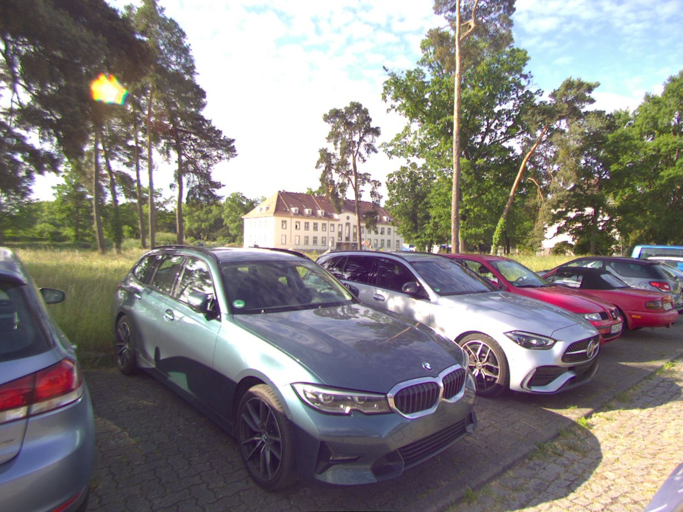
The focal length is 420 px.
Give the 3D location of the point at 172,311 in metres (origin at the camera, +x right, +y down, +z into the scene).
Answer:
(-1.52, 0.48, 3.86)

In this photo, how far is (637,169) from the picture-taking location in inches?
1977

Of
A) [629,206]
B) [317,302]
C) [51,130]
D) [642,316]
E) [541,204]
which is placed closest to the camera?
[317,302]

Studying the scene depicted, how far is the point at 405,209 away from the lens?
249 feet

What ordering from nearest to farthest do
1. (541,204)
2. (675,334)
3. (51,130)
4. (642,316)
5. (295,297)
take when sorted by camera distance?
(295,297) < (51,130) < (642,316) < (675,334) < (541,204)

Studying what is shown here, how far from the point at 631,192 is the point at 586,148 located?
49.4 feet

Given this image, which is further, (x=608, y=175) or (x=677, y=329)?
(x=608, y=175)

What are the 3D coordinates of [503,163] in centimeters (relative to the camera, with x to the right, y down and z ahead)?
(1898, -1045, 4911)

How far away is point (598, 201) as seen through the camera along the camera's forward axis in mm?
52847

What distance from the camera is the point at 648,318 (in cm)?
732

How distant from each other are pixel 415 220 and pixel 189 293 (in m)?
75.6

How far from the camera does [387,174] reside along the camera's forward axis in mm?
78293

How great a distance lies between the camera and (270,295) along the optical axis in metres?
4.85

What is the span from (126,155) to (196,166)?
8.11 m

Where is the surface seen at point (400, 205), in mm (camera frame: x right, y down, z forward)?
(10389, -8575, 74456)

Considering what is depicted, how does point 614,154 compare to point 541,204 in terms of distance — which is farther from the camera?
point 614,154

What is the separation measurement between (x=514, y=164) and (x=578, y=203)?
10053mm

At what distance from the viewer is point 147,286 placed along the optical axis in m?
4.71

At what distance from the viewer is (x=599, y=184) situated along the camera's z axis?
55788 millimetres

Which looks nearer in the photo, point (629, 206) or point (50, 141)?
point (50, 141)

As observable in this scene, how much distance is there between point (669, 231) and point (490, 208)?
2625cm

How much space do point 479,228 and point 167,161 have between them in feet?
112

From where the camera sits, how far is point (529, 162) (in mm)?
47042
